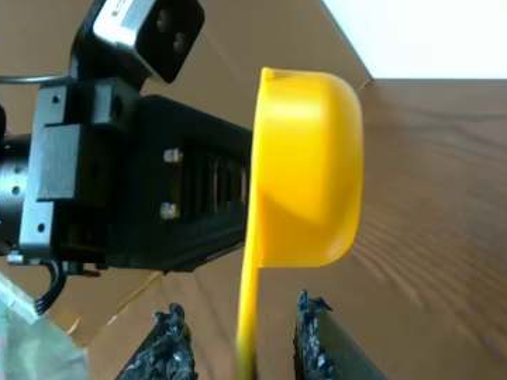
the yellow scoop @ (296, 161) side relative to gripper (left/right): Right.
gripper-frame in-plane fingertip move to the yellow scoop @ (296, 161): Right by 1.8 cm, then up by 2.9 cm.
